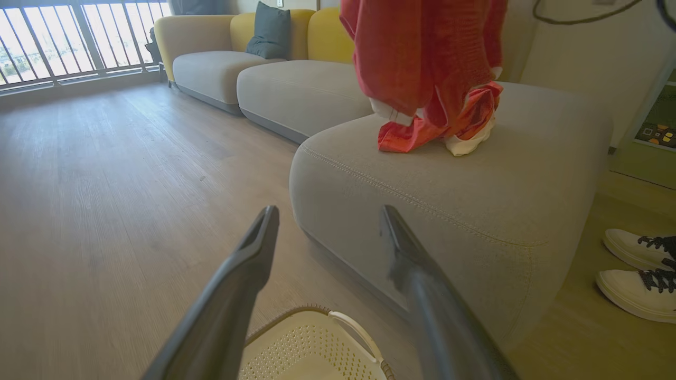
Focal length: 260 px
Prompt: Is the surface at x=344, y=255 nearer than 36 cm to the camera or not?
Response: No

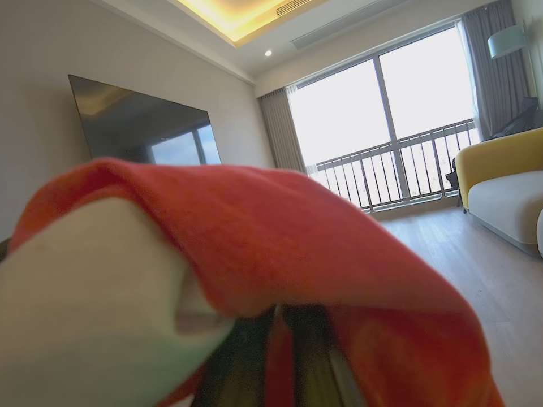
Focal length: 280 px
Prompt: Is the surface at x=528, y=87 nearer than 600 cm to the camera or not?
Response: Yes

